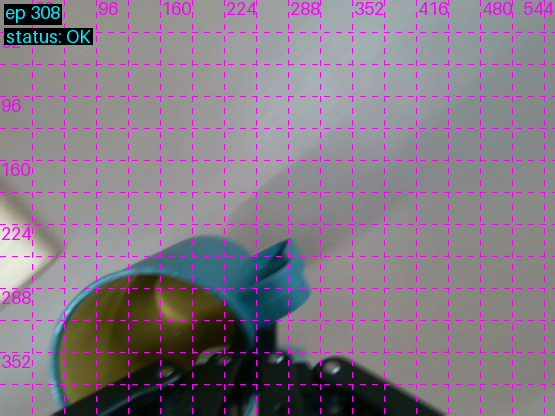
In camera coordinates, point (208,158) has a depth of 11.0 inches.
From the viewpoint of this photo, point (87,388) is 5.5 inches away.
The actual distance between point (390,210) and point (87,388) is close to 9.5 inches.
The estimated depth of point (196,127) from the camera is 10.9 inches.
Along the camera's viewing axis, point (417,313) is 11.6 inches out.
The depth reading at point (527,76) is 11.0 inches.
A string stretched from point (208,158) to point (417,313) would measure 8.9 inches.
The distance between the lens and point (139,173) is 10.9 inches.
